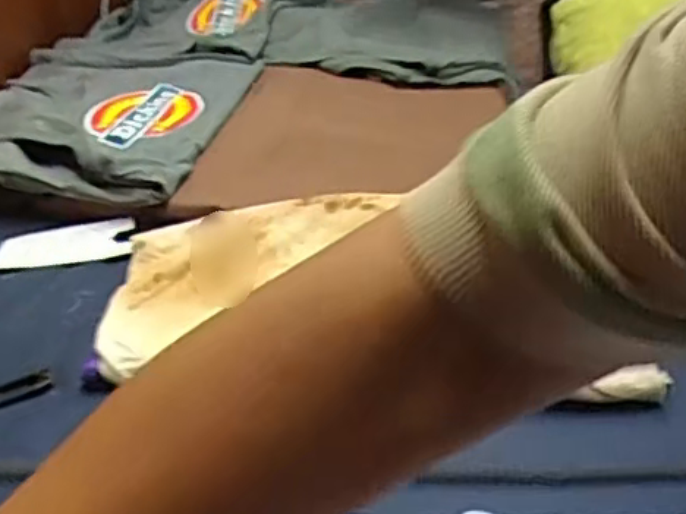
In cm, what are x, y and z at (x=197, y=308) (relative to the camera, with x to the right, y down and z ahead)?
(-11.3, 4.0, 63.1)

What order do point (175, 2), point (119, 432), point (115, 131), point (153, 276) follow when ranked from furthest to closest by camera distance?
point (175, 2)
point (115, 131)
point (153, 276)
point (119, 432)

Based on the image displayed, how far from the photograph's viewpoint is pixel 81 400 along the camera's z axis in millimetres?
571

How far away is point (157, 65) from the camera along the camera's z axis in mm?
1165

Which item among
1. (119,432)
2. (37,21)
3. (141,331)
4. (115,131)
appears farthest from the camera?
(37,21)

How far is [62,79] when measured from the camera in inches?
43.27

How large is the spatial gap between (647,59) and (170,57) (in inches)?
41.09

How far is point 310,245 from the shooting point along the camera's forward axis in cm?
71.7

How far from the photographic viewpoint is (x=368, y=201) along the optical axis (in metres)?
0.752

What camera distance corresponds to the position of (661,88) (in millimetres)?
199

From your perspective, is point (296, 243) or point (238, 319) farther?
point (296, 243)

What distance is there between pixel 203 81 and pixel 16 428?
0.692 meters

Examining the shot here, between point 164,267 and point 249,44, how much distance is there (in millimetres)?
619

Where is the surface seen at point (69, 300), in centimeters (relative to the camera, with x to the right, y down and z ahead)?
(-23.1, 3.7, 68.3)

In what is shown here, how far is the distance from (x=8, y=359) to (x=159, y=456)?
45.5 cm

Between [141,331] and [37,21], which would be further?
[37,21]

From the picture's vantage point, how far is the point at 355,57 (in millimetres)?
1209

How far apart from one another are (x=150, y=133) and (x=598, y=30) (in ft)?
2.384

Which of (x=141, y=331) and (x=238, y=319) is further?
(x=141, y=331)

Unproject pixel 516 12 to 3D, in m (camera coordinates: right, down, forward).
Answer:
(0.568, -0.803, 2.775)

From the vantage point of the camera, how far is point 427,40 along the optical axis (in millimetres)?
1524

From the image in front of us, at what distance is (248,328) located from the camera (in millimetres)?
227

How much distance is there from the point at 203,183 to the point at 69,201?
0.425 ft
